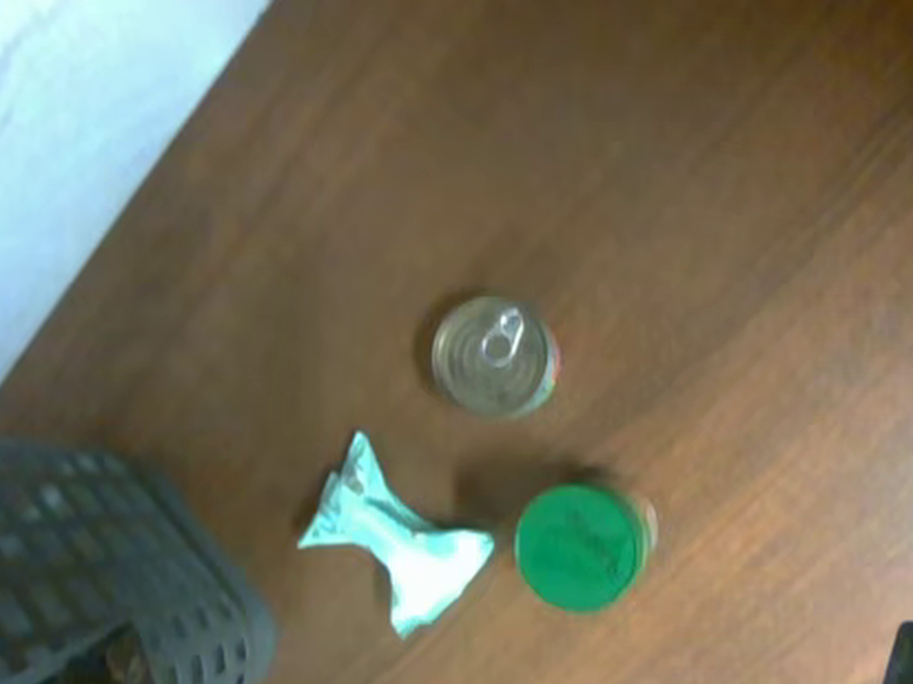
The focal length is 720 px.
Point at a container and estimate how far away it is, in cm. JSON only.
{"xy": [493, 346], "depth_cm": 44.4}
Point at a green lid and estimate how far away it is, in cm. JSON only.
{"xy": [581, 534], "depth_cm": 37.2}
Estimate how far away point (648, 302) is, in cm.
44.9
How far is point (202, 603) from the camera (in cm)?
46.2
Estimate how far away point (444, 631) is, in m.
0.484
